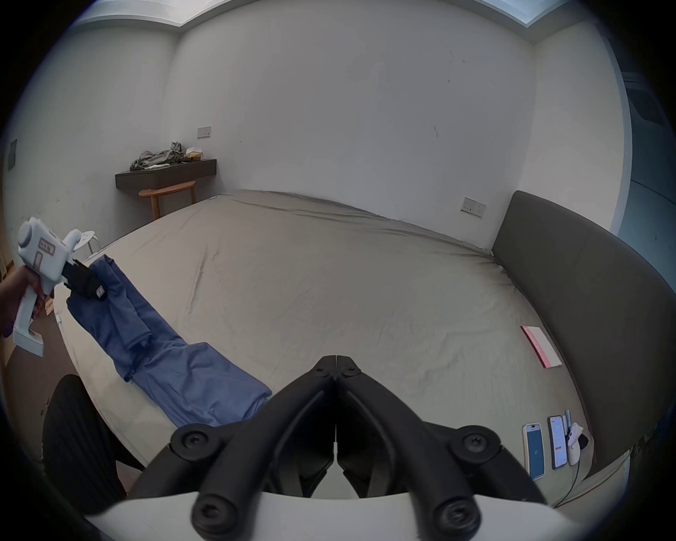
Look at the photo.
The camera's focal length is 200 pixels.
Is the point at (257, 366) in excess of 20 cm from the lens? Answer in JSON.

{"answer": true}

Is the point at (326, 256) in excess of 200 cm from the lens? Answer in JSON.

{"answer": false}

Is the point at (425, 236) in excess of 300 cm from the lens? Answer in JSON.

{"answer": false}

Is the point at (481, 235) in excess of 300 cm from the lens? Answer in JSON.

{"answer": false}

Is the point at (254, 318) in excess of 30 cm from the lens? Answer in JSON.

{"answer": true}

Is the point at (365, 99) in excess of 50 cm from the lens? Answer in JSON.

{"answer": true}

